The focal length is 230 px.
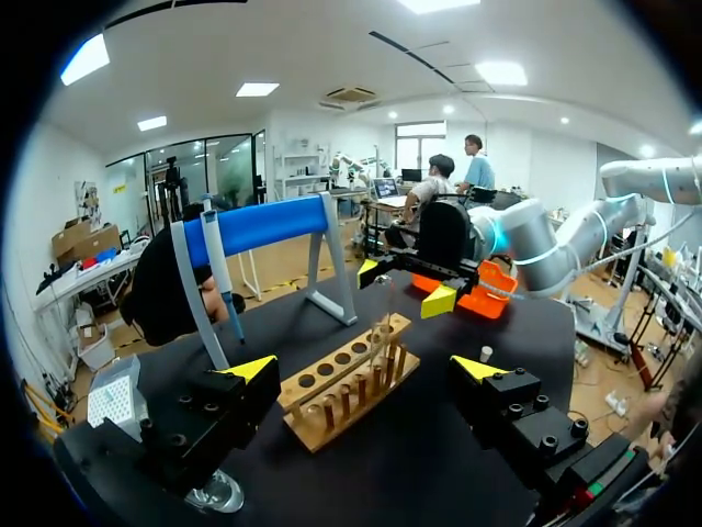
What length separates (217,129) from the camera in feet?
12.697

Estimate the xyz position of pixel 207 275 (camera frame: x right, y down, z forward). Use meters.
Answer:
(-0.829, 0.001, 1.049)

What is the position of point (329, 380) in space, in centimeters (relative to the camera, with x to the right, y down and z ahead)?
(-4.1, 13.0, 26.4)

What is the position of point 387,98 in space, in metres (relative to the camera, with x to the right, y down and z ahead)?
(0.473, -3.354, 3.478)

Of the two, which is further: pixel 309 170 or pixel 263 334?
pixel 309 170

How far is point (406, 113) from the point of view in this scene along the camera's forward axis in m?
4.320

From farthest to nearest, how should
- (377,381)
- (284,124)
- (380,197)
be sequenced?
1. (284,124)
2. (380,197)
3. (377,381)

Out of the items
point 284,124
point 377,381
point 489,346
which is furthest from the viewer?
point 284,124

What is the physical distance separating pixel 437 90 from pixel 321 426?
172.01 inches

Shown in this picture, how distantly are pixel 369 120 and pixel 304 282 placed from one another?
195.96 inches

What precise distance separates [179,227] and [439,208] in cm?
36.4

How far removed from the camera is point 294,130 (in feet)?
13.298

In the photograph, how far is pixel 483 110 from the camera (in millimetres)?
3162

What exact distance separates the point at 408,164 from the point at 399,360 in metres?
6.446

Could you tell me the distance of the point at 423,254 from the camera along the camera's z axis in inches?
12.52

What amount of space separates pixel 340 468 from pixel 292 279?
229.2cm

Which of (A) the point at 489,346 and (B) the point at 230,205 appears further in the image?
(B) the point at 230,205

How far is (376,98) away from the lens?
11.450 ft

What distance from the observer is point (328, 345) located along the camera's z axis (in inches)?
17.35

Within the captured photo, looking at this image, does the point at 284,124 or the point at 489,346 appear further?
the point at 284,124

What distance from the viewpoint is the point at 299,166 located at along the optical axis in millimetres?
4431

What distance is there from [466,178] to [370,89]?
2.528 m

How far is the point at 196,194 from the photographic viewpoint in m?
4.207
